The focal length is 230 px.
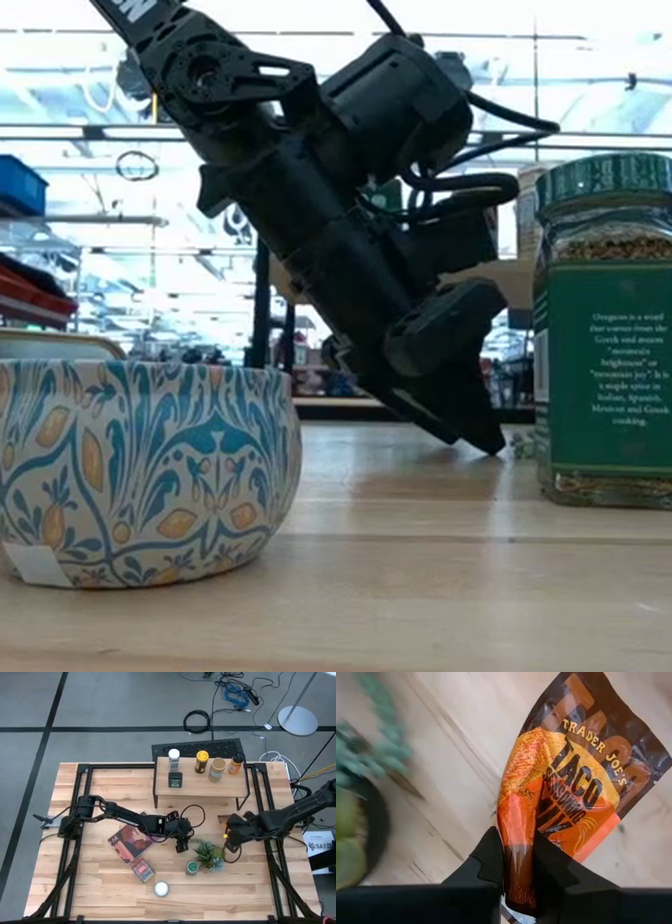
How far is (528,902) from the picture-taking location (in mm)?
79

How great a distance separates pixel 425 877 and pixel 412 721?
0.409ft

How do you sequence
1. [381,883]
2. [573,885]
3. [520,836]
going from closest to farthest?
[573,885], [520,836], [381,883]

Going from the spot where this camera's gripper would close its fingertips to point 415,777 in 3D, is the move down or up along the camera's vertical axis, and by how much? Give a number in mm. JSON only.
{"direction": "up", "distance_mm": 36}

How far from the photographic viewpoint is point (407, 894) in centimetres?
3.4

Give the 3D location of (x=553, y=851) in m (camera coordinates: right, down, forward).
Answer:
(0.017, 0.019, 0.080)

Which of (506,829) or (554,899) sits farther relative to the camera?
(506,829)

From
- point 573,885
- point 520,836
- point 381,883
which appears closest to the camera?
point 573,885

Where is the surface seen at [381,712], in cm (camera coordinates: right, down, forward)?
(-9.9, -6.9, 17.7)

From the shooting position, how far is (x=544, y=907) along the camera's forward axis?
2.86 inches

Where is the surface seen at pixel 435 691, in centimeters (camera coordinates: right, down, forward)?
(-5.5, -8.5, 17.8)

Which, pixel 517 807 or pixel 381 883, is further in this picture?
pixel 381 883

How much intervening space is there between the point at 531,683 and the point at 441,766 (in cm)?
9.7

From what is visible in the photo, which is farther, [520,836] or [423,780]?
[423,780]

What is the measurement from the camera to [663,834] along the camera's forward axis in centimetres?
17.7

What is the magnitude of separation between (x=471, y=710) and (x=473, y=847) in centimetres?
10.8

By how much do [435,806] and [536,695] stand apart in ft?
0.389

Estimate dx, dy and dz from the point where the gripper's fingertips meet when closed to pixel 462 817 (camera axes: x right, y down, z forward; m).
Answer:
(-0.038, -0.004, 0.067)

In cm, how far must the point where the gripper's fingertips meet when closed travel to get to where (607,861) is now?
10.4

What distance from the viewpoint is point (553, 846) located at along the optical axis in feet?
0.278

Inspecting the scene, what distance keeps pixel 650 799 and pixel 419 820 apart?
18.0cm

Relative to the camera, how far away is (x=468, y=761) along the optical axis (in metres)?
0.177

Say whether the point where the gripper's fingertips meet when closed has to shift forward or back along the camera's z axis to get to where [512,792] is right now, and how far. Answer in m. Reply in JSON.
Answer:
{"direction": "back", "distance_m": 0.020}

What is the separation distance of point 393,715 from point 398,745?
0.98 inches

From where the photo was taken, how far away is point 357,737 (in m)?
0.177

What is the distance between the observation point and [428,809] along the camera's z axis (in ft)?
0.577

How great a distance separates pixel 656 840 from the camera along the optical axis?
177 millimetres
